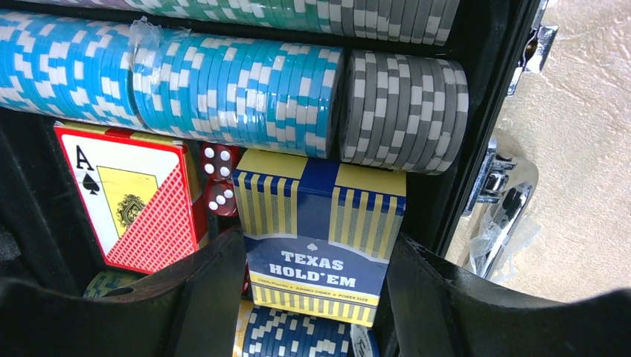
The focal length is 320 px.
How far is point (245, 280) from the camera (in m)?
0.178
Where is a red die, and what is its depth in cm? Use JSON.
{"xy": [219, 190], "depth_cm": 15.0}
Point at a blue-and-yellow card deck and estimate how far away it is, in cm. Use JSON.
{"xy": [323, 207], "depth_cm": 12.2}
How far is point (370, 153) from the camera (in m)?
0.106
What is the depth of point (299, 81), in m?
0.100
